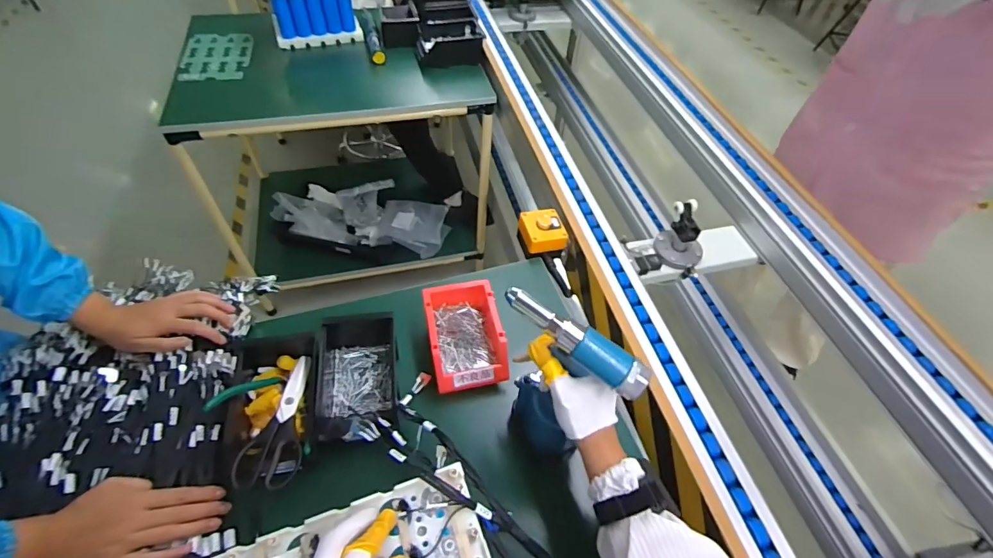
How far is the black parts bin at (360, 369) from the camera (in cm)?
66.8
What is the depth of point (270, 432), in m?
0.607
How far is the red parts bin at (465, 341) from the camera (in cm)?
71.6
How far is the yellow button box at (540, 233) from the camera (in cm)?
88.2
